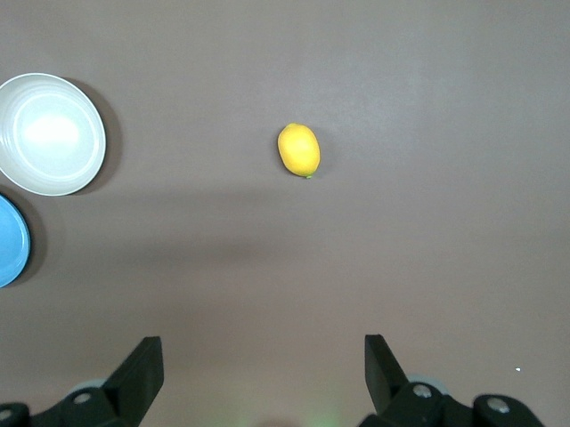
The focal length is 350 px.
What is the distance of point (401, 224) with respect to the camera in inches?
23.82

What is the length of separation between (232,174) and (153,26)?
26.8 cm

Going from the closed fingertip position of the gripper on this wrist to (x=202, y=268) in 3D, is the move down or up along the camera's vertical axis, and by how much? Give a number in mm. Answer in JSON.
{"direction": "down", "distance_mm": 37}

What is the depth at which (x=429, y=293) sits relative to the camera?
62.8cm

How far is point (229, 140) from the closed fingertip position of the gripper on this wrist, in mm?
466

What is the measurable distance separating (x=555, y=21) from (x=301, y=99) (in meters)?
0.413

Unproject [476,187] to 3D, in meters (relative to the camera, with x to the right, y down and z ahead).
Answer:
(0.327, -0.048, 0.590)

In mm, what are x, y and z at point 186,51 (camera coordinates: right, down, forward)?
(-163, -266, 556)

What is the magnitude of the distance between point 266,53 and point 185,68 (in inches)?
5.31

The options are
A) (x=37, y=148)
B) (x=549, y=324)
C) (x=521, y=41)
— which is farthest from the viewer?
(x=549, y=324)

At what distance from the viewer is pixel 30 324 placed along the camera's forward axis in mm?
652

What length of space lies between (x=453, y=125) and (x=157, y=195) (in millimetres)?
519

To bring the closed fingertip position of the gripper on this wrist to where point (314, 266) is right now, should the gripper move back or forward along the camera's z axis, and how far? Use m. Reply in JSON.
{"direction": "forward", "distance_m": 0.458}

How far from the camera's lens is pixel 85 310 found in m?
0.646

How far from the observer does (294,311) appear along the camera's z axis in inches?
25.13

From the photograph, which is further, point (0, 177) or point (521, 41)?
point (0, 177)

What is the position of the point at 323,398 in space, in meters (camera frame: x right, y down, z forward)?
(0.072, 0.361, 0.671)

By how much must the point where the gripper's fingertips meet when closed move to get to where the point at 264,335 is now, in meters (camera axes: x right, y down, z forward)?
(-0.031, 0.168, 0.484)

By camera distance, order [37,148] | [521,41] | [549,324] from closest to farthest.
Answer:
[521,41] < [37,148] < [549,324]

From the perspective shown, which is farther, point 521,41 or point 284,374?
point 284,374

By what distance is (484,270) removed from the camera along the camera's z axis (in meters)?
0.618

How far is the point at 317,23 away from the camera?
54.4 cm

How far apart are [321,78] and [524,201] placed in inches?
16.08

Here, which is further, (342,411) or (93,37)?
(342,411)

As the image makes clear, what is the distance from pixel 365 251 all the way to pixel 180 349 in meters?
0.396

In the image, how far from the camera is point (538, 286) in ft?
2.043

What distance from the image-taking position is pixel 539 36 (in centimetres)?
54.2
